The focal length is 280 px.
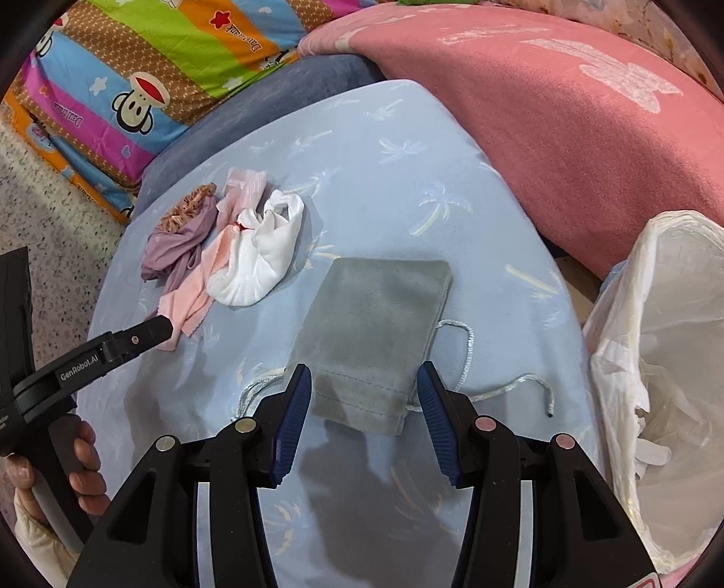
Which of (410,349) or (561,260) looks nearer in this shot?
(410,349)

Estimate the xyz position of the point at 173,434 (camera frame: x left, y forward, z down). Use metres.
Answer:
(0.155, 0.170, 0.105)

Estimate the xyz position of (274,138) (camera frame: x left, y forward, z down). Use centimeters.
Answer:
(12.0, 31.7, -22.4)

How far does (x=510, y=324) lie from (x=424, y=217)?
0.090 m

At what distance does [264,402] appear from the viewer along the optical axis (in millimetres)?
92

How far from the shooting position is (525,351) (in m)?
0.122

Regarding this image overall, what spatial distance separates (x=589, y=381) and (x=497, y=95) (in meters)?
0.347

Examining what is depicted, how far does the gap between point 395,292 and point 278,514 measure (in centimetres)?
14.6

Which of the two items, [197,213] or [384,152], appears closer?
[384,152]

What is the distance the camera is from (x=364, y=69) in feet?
1.615

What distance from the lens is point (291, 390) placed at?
98 millimetres

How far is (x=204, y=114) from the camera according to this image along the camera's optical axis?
0.660 metres

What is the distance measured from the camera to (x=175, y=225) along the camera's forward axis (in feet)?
0.804

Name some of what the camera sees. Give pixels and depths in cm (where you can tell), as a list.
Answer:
- grey pouch (376,325): 14.1 cm
- white-lined bin (669,362)

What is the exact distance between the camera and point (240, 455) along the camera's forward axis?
0.063m

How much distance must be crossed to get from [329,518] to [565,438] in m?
0.121

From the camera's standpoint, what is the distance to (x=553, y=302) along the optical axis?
12.6 cm

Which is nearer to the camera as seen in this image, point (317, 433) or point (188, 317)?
point (317, 433)
